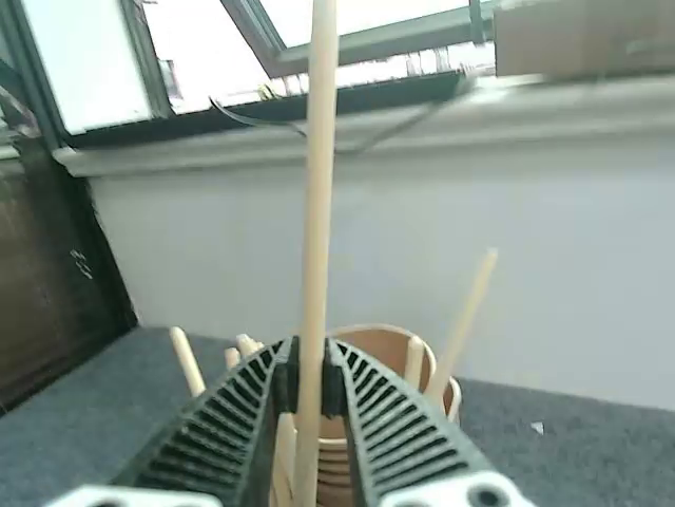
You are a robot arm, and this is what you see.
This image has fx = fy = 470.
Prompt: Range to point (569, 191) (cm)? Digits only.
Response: 40.7

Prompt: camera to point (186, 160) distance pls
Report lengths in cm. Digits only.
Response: 58.7

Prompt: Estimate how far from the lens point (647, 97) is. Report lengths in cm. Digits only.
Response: 34.7

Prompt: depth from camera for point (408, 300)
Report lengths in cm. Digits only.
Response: 52.2

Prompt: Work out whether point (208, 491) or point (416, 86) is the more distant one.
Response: point (416, 86)

